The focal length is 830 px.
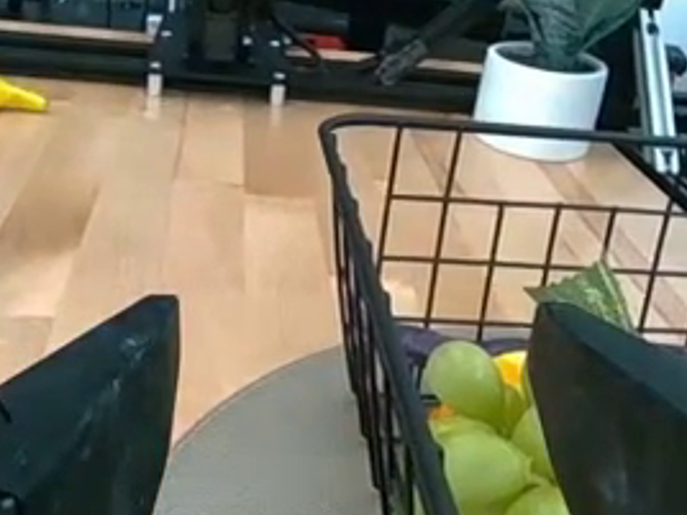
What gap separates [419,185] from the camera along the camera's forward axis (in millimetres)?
692

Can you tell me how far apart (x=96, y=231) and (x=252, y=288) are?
4.80 inches

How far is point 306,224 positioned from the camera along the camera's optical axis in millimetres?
610

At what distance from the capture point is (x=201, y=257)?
544mm

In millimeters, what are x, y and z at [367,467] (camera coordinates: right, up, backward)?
(10, -96, -392)

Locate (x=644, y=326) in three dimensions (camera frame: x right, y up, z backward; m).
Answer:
(0.187, -0.042, -0.538)

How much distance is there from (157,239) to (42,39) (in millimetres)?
444

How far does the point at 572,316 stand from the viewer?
100 mm

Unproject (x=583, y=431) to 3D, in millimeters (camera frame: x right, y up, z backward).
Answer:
(26, -19, -94)

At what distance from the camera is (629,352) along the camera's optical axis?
8.9 cm

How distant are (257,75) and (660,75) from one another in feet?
1.305

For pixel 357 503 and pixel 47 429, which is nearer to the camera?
pixel 47 429

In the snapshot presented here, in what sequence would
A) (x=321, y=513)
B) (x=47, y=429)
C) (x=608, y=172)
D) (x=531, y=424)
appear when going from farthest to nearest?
1. (x=608, y=172)
2. (x=321, y=513)
3. (x=531, y=424)
4. (x=47, y=429)

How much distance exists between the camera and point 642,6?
819mm

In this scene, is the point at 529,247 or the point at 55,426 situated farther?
the point at 529,247

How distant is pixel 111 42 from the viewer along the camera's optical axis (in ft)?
2.897

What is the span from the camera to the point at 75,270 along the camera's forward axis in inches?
19.87

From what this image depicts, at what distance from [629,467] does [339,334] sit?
406 mm

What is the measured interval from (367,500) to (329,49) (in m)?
0.726

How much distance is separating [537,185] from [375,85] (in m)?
0.230

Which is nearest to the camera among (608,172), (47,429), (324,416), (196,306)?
(47,429)

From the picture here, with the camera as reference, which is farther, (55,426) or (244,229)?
(244,229)

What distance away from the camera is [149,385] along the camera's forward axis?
8.9 cm
